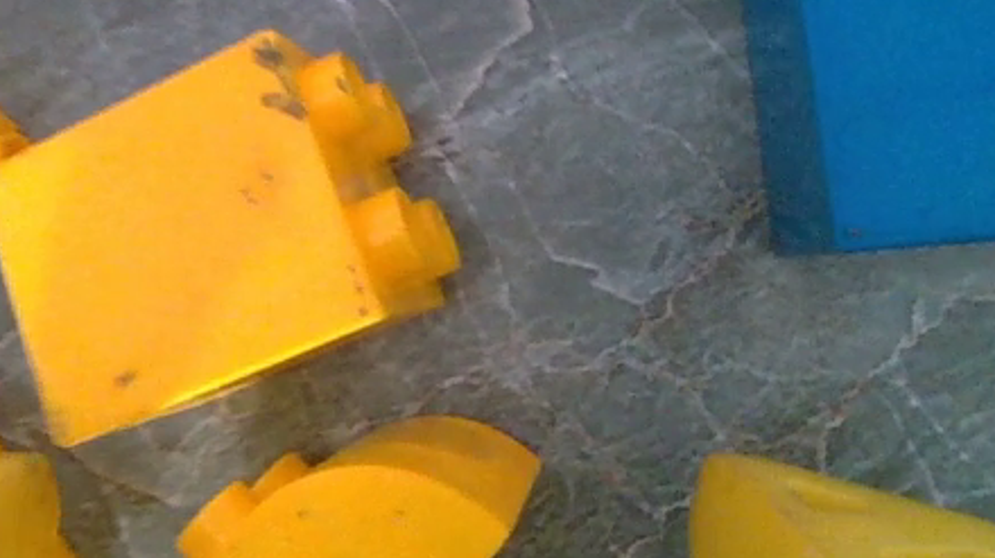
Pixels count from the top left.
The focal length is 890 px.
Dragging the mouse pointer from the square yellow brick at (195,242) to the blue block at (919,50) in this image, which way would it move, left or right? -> Right
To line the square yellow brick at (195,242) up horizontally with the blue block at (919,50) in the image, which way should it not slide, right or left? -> Left
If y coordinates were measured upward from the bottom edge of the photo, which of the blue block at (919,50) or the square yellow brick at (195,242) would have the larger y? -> The blue block
